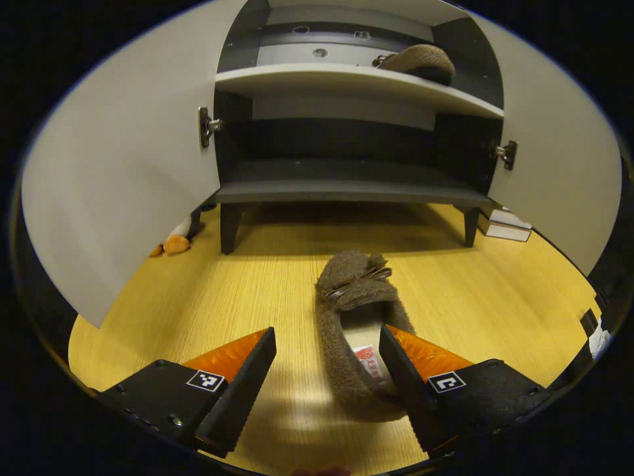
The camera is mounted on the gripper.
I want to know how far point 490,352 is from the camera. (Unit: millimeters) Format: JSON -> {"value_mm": 144}
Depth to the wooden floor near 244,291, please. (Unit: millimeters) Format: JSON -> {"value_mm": 244}
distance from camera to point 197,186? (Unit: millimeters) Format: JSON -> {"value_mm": 221}
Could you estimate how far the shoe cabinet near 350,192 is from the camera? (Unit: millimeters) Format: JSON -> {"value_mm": 258}
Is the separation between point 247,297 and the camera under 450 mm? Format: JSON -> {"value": true}
